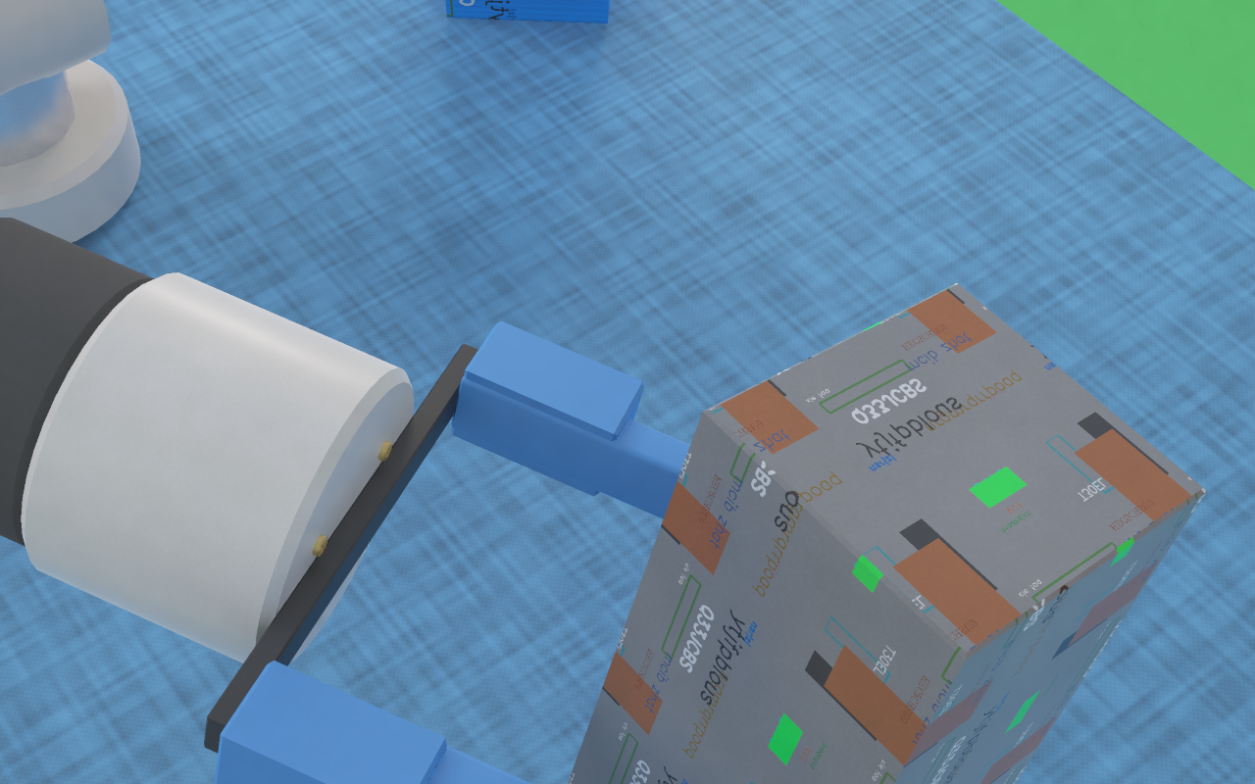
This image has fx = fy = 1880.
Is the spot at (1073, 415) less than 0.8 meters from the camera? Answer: Yes.
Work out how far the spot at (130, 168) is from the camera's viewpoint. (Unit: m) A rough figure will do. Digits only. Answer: 0.78
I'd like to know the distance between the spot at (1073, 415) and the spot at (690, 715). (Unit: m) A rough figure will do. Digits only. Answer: 0.10
